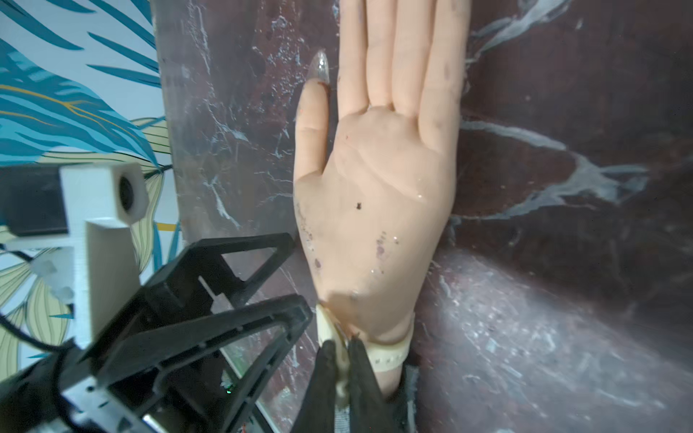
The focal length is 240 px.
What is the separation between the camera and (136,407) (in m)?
0.093

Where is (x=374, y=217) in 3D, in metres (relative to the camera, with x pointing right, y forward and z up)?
(0.013, 0.095, -0.001)

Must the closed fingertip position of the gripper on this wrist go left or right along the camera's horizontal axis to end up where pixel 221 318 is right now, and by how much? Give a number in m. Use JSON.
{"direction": "left", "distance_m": 0.055}

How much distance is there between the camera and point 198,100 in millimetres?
321

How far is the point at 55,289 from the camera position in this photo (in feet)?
0.431

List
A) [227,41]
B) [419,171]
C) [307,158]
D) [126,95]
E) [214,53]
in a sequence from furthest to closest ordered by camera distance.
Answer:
[126,95]
[214,53]
[227,41]
[307,158]
[419,171]

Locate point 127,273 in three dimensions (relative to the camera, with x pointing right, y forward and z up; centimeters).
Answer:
(-12.9, 14.7, -3.4)

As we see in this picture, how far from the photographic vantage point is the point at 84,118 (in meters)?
0.417

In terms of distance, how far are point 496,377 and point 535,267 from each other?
0.187 ft

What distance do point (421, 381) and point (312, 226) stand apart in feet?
0.384

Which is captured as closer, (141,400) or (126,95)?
(141,400)

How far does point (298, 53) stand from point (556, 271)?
0.190 m

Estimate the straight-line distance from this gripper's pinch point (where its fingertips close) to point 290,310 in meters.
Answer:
0.037

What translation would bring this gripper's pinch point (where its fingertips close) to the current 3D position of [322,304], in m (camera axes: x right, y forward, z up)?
(-0.009, 0.010, 0.014)

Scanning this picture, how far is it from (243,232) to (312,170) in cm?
20.7

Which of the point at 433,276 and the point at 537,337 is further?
the point at 433,276

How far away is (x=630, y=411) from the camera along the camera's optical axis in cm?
8.8

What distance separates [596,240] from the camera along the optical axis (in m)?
0.086

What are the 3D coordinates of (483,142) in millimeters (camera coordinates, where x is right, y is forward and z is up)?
(62, 105, 28)

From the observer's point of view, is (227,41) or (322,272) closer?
(322,272)

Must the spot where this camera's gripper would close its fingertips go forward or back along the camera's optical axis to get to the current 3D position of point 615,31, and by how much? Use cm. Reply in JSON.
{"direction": "back", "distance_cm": 1.9}

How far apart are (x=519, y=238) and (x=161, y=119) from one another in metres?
0.617

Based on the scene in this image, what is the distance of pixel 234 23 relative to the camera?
227 mm

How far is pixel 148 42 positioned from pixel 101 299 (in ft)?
1.733

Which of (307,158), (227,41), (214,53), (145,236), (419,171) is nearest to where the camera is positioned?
(419,171)

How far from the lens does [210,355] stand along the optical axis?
6.04 inches

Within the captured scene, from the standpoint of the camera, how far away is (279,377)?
28.3 cm
